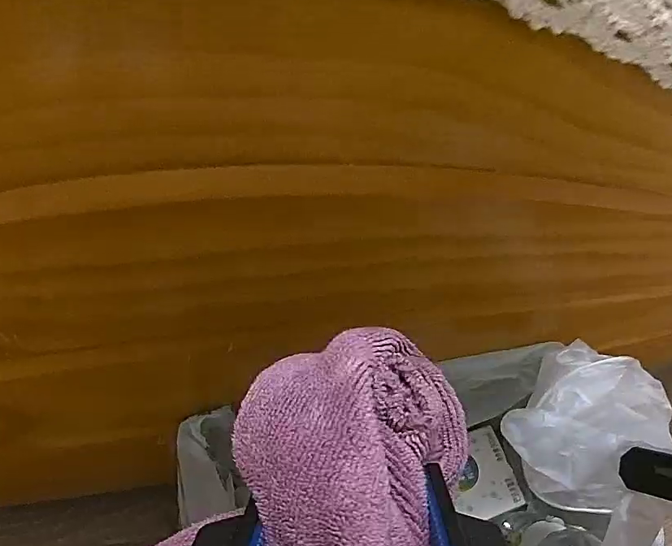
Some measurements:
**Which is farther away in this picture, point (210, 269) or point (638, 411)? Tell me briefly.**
Probably point (638, 411).

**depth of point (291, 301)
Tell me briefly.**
Maybe 182 mm.

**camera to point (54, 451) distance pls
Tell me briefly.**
Close to 222 mm.

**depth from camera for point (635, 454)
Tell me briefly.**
Depth: 172 mm.

